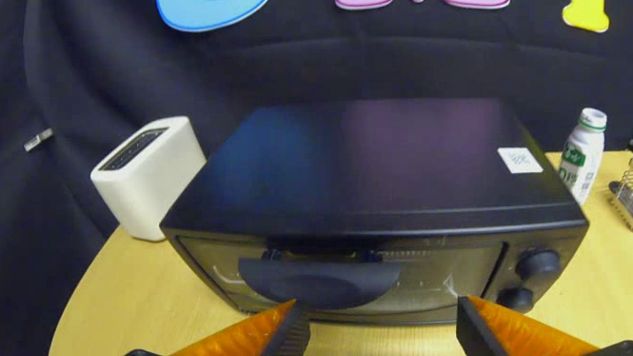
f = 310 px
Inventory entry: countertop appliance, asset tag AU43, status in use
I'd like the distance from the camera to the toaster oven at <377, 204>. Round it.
20 centimeters

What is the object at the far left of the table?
It is a white toaster with a dark slot on top.

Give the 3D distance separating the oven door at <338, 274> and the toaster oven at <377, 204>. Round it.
6 centimeters

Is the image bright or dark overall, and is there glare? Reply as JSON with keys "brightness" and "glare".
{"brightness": "bright", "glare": true}

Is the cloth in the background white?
No, the cloth in the background is dark.

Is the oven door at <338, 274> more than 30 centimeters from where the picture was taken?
no

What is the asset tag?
The asset tag is AU43.

